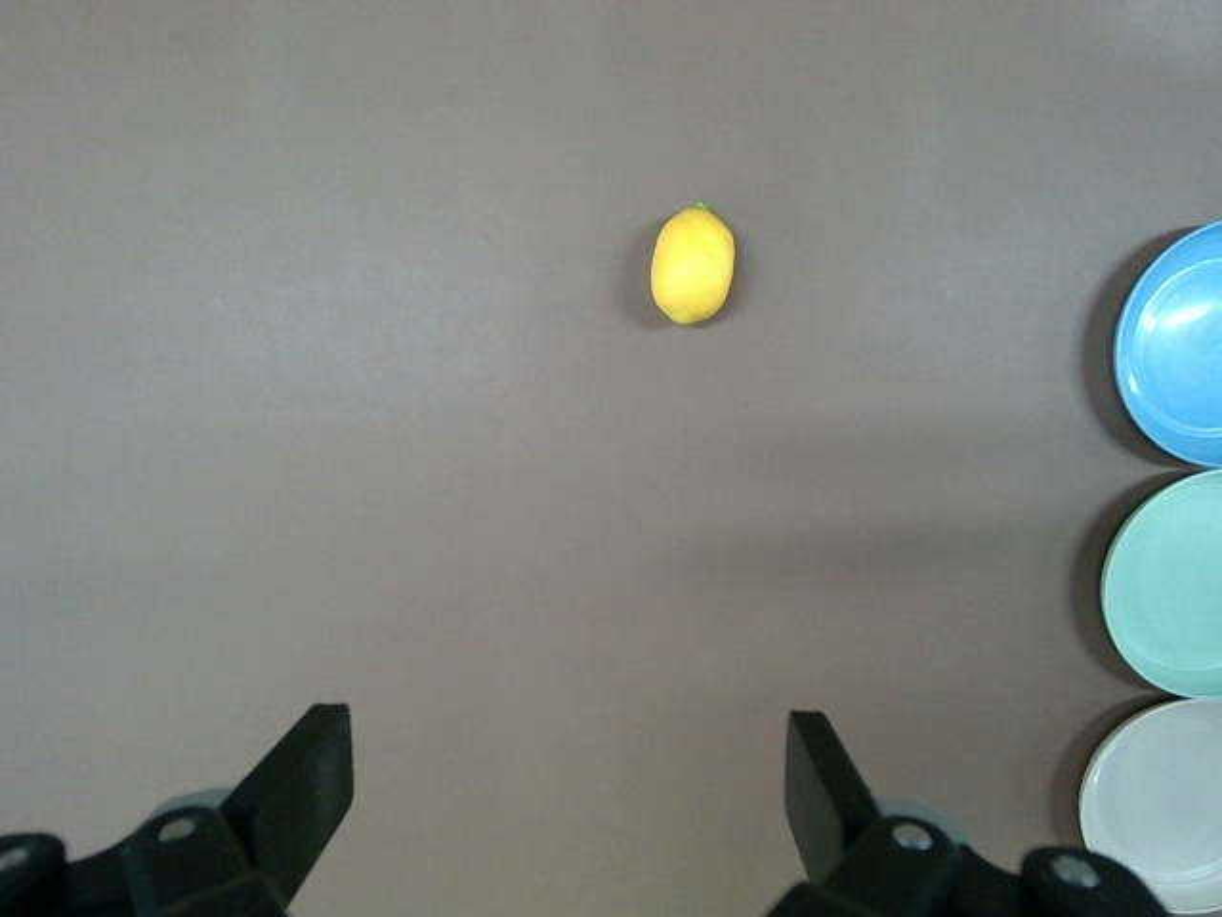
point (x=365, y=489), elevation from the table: 0cm
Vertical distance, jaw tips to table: 46cm
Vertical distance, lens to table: 62cm
